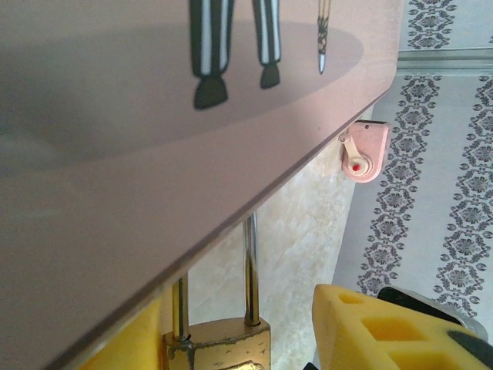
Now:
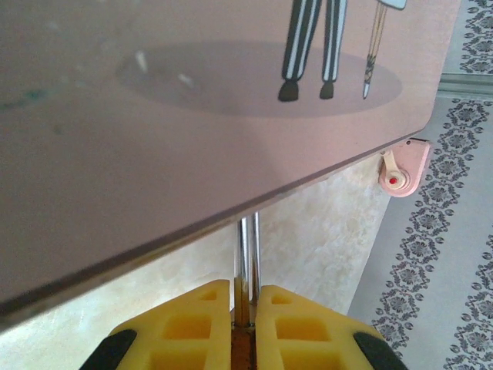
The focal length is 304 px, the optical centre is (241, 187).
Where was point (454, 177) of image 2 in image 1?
[414, 154]
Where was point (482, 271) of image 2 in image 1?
[448, 242]
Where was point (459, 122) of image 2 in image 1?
[413, 98]
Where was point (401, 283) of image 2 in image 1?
[375, 264]
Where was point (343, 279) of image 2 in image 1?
[318, 272]
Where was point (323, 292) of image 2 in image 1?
[299, 290]
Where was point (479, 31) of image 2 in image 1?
[422, 7]
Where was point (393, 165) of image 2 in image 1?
[354, 151]
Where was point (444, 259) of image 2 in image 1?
[413, 235]
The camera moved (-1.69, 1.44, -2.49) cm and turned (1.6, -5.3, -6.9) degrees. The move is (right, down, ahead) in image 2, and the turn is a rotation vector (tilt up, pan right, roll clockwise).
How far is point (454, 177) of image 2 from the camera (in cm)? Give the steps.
Match in image 1: (414, 154)
Lens distortion: small
With the camera's turn undone = (414, 154) rotated by (-1.6, 5.3, 6.9) degrees = (455, 185)
Parallax in y = 185 − 177 = 8 px, too small to triangulate
Depth by eye ≈ 61.2 cm
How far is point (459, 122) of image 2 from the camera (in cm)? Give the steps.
Match in image 1: (413, 98)
Lens distortion: small
With the camera's turn undone = (413, 98) rotated by (-1.6, 5.3, 6.9) degrees = (461, 126)
Parallax in y = 126 − 122 = 4 px, too small to triangulate
Depth by eye ≈ 63.3 cm
